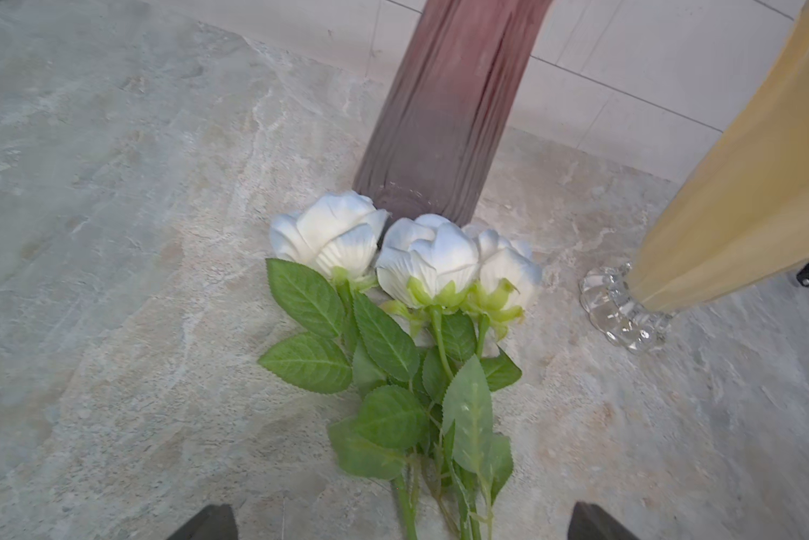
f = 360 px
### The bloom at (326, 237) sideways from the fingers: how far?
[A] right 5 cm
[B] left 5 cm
B

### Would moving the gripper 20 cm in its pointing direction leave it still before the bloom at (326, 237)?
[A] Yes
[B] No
B

